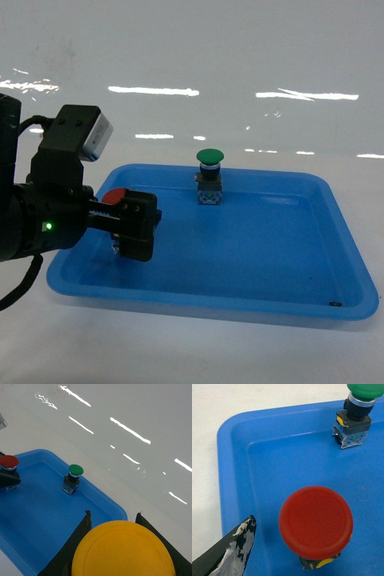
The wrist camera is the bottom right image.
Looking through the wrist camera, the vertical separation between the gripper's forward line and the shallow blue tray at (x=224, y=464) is 0.5 in up.
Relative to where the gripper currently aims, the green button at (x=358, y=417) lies 1.8 in to the right and 1.7 in up.
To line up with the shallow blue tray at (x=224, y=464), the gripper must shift left.
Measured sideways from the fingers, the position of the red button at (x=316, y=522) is 0.2 in to the left.
